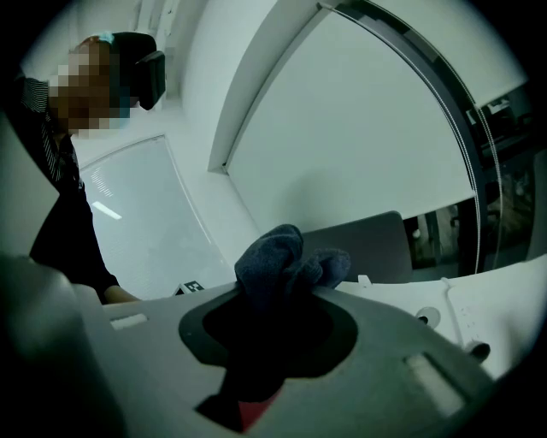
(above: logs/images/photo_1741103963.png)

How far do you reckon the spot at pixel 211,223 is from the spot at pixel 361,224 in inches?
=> 40.2 in
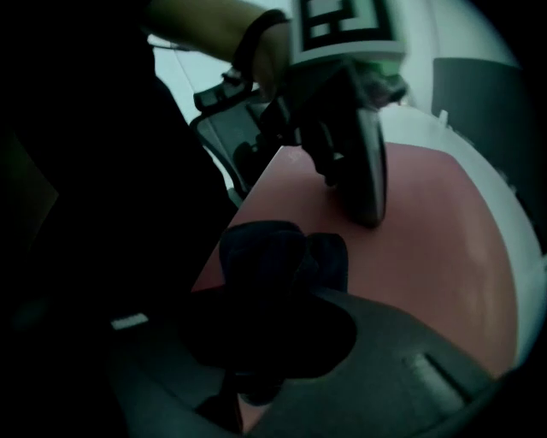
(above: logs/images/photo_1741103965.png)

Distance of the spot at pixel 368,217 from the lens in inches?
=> 4.3 in
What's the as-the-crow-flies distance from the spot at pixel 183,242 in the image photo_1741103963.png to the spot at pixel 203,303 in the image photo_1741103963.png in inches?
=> 42.2 in
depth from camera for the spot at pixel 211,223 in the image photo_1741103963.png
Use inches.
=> 39.7 in
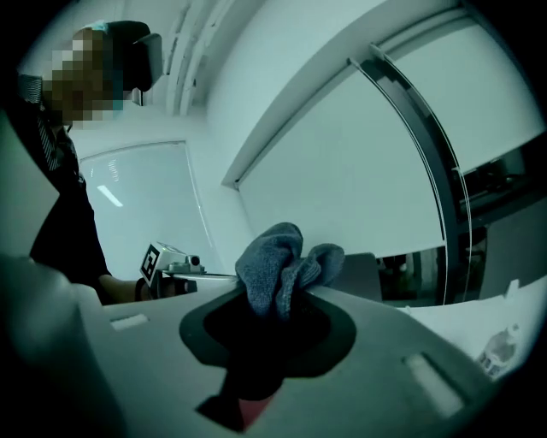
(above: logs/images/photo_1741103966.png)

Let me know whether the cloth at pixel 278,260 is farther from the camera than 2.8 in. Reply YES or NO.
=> YES
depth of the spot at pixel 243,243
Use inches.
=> 46.3 in
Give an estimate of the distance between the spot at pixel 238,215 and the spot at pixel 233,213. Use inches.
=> 2.5 in
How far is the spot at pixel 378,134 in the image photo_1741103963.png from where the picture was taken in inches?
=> 12.1 in
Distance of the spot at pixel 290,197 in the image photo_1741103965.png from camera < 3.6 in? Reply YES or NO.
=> NO
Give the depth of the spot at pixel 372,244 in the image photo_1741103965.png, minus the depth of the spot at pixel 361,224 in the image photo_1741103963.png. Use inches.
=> -7.9 in
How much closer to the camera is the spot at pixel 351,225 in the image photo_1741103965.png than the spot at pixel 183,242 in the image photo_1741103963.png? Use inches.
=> 30.1 in
